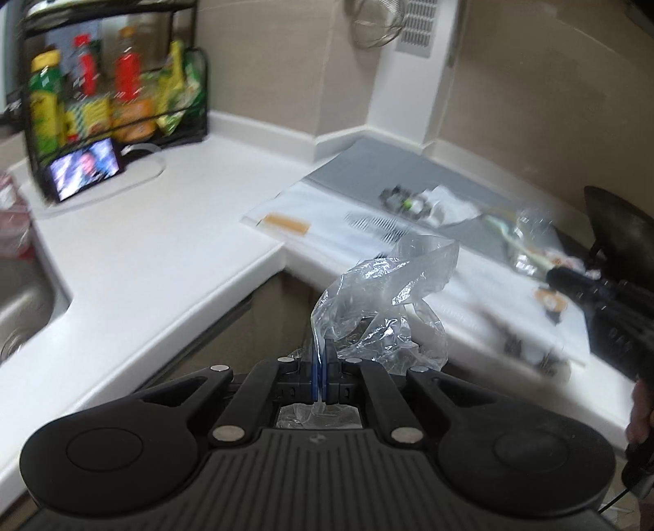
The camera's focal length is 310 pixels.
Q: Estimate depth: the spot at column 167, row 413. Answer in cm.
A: 6.5 centimeters
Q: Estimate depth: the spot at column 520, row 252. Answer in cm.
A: 42.5 centimeters
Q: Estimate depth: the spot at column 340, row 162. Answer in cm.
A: 55.5 centimeters
